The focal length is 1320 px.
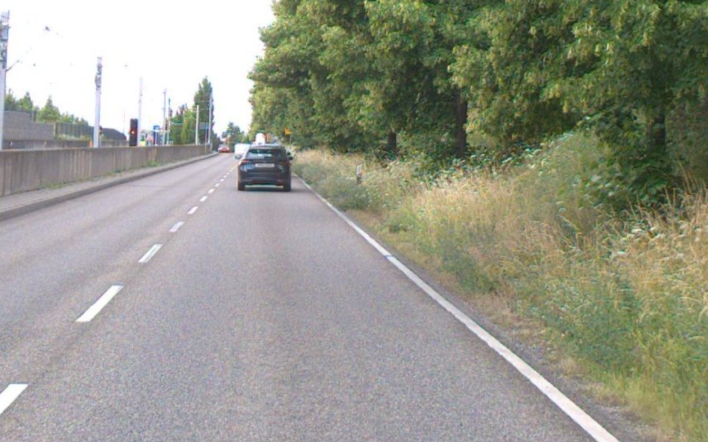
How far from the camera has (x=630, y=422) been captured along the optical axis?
7.65 meters

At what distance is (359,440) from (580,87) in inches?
271

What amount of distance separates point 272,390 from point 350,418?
3.08 feet

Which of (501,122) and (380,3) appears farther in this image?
(380,3)

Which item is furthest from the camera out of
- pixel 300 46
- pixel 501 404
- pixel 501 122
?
pixel 300 46

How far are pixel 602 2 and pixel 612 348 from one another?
16.2 ft

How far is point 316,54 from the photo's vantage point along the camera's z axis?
141 feet

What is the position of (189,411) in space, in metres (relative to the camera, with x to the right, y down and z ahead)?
(-0.95, 1.05, 7.63)

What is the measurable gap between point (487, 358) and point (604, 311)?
90 cm

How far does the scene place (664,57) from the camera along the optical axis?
41.1 feet

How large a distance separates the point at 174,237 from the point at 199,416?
1454cm

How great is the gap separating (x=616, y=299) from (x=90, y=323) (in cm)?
437

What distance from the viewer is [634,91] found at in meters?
12.6

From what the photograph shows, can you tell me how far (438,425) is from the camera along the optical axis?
7.45m

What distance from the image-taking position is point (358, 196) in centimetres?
3117

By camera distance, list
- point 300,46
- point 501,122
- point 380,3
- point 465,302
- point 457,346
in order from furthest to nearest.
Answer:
point 300,46 → point 380,3 → point 501,122 → point 465,302 → point 457,346

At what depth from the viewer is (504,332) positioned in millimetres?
11283

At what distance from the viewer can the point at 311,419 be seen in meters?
7.49

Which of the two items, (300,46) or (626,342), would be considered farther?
(300,46)

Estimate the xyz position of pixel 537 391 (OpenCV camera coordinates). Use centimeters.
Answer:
(118, 104, 867)

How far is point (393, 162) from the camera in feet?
124

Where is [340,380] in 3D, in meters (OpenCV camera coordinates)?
(-0.09, 1.00, 8.76)

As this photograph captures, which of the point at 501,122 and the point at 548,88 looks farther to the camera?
the point at 501,122
